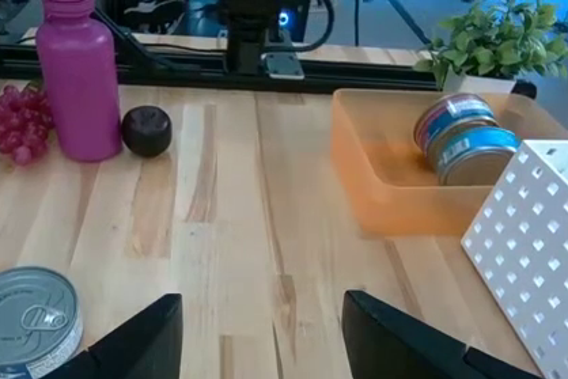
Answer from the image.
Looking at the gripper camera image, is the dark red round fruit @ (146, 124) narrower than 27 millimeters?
No
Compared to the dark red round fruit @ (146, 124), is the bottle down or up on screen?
Up
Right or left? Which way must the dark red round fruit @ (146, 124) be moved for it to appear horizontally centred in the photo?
Right
